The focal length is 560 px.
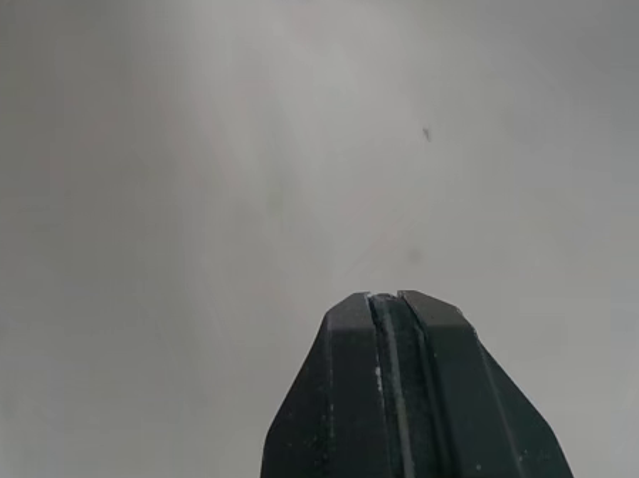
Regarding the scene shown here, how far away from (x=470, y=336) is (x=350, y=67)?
0.114 meters

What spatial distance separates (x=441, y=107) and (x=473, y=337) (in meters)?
0.106

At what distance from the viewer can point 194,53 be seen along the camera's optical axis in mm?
170

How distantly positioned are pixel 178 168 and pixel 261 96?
3.2 centimetres

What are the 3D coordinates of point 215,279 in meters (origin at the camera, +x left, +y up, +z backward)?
(0.029, -0.012, -0.159)

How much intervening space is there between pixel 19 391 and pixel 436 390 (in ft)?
0.452

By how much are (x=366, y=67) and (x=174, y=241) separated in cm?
7.6

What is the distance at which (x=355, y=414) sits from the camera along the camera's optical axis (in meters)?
0.062

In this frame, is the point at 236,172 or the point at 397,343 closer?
the point at 397,343

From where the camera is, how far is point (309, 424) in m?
0.064

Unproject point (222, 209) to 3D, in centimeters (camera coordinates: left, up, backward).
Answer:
(2.8, 0.8, -16.3)

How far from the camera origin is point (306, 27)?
0.557 ft

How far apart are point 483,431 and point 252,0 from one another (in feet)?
0.492

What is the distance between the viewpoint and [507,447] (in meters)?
0.059

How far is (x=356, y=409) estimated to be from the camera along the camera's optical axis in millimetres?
63

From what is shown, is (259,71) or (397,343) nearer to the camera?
(397,343)

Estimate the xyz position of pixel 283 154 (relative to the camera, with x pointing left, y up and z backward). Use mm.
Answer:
(10, 24, -164)

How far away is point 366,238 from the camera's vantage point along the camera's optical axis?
159mm

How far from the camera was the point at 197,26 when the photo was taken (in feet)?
0.562

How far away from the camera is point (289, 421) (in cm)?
6.5

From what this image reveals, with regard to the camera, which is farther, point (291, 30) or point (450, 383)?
point (291, 30)
